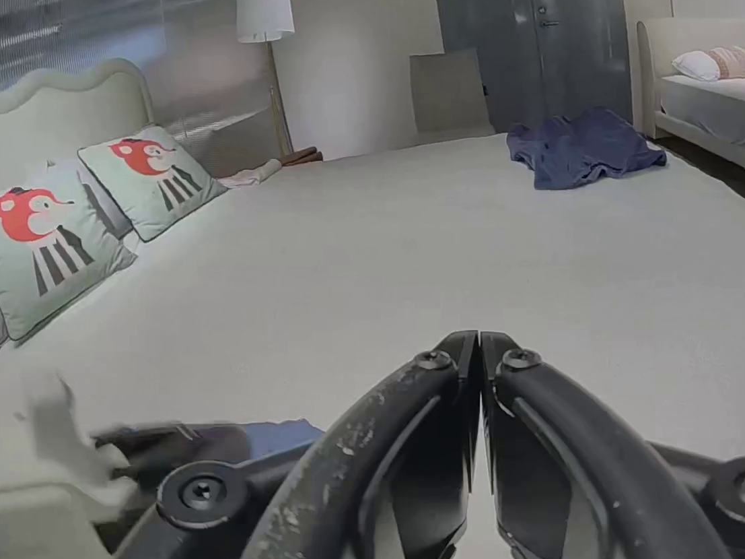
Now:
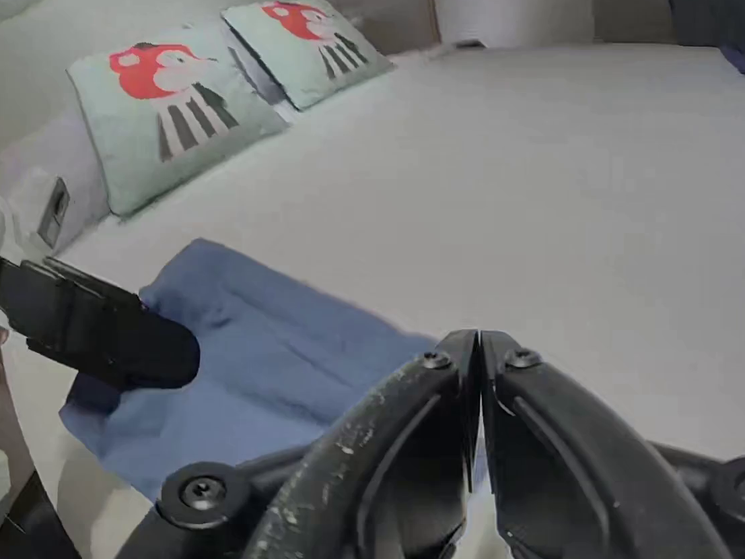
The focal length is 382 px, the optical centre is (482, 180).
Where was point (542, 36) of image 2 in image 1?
[381, 130]
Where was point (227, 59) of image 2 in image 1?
[83, 200]
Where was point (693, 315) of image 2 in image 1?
[335, 395]
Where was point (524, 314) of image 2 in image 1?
[238, 397]
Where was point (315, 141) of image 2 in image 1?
[151, 273]
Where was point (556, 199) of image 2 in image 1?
[286, 314]
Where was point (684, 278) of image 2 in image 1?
[341, 369]
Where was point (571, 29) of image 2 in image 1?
[401, 123]
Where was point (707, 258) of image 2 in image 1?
[366, 352]
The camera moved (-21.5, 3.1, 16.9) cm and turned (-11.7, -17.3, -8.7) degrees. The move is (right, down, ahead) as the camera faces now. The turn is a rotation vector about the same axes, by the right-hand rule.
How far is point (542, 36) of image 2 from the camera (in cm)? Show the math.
Same point in image 1: (381, 130)
Lens distortion: too large to triangulate
Estimated depth ≈ 259.5 cm
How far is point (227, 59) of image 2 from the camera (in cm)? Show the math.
Same point in image 1: (83, 200)
Lens distortion: too large to triangulate
Estimated depth ≈ 71.7 cm
